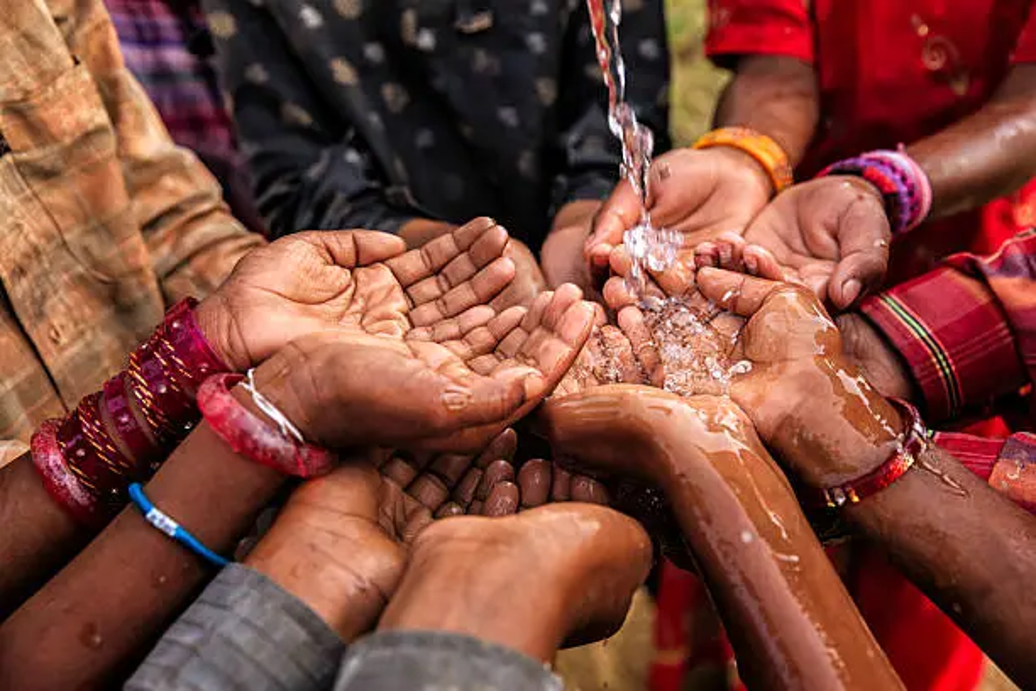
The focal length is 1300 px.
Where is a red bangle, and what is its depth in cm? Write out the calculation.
Location: (258, 432)
Edges: (198, 392), (319, 475)
Apparent size = √((319 - 198)² + (475 - 392)²) = 147 px
Real size ≈ 6.0 cm
Depth = focal length · real size / apparent size = 1300 · 6.0 / 147 = 53.1 cm
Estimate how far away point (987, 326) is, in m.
0.639
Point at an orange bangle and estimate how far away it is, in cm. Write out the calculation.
Location: (754, 149)
Edges: (711, 131), (791, 171)
Apparent size = √((791 - 711)² + (171 - 131)²) = 89 px
Real size ≈ 5.2 cm
Depth = focal length · real size / apparent size = 1300 · 5.2 / 89 = 76.0 cm
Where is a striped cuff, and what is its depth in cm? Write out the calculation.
Location: (950, 341)
Edges: (899, 285), (1001, 395)
Apparent size = √((1001 - 899)² + (395 - 285)²) = 150 px
Real size ≈ 7.4 cm
Depth = focal length · real size / apparent size = 1300 · 7.4 / 150 = 64.1 cm
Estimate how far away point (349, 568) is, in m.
0.514
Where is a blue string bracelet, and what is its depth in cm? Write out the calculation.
Location: (171, 527)
Edges: (129, 491), (222, 566)
Apparent size = √((222 - 129)² + (566 - 491)²) = 119 px
Real size ≈ 4.9 cm
Depth = focal length · real size / apparent size = 1300 · 4.9 / 119 = 53.5 cm
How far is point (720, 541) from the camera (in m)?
0.531
